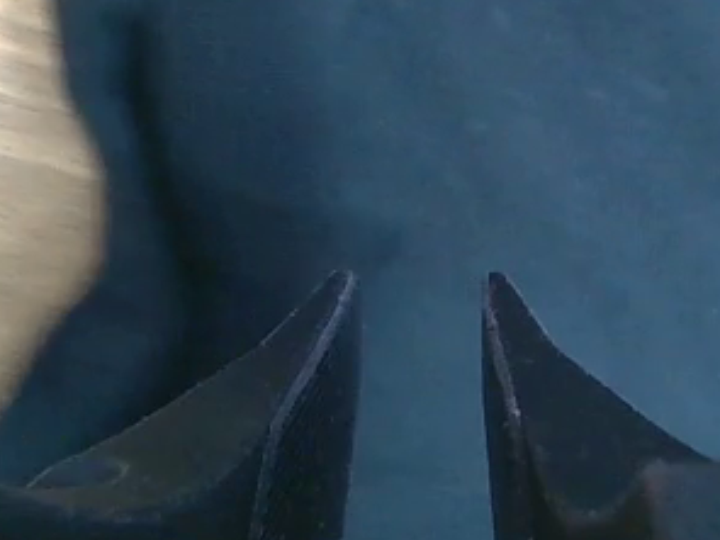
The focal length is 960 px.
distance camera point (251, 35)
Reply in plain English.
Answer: Maybe 170 millimeters.
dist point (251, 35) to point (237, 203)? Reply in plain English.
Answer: Somewhere around 31 millimeters.
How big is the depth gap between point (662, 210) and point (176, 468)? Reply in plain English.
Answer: 137 millimeters behind.
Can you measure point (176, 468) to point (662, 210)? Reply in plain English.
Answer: The distance is about 164 millimeters.
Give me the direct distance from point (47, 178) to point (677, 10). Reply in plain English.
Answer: Just about 133 millimeters.
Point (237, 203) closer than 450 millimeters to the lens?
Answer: Yes
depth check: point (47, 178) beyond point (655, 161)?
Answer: No
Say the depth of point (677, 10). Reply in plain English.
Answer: It's roughly 199 millimeters from the lens.
